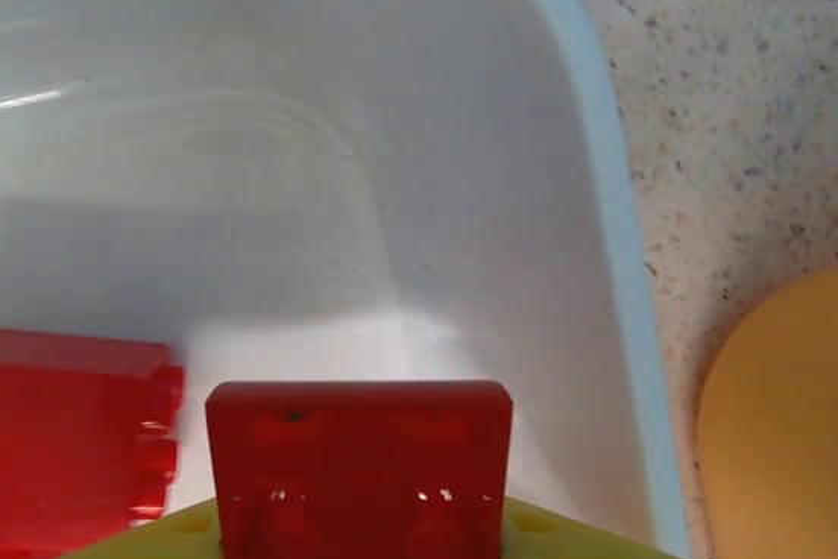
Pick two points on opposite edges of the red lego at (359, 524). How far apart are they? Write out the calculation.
True span: about 3.1 cm
Opposite edges: (220, 524), (500, 524)
Apparent span = 500 - 220 = 280 px
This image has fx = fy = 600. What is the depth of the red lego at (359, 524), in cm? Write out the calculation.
Depth = focal length * true span / apparent span = 600 * 3.1 / 280 = 6.6 cm
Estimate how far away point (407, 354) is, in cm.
14.0
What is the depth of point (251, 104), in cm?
12.8
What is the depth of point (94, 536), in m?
0.10
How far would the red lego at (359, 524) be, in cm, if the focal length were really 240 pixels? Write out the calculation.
Depth = focal length * true span / apparent span = 240 * 3.1 / 280 = 2.7 cm
